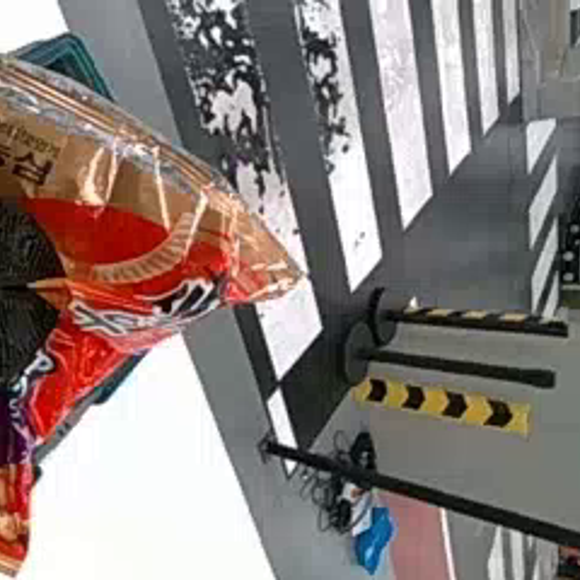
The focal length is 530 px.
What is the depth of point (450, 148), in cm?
368.7
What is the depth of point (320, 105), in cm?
229.4
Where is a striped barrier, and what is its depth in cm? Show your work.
Pixel: (460, 407)
Endpoints: (359, 387), (527, 420)
Size in the image = √((527 − 359)² + (420 − 387)²) = 171 px
Physical size ≈ 76.8 cm
Distance from the camera = focal length × physical size ÷ size in the image = 530 × 76.8 ÷ 171 = 238.0 cm
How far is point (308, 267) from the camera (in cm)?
229.9
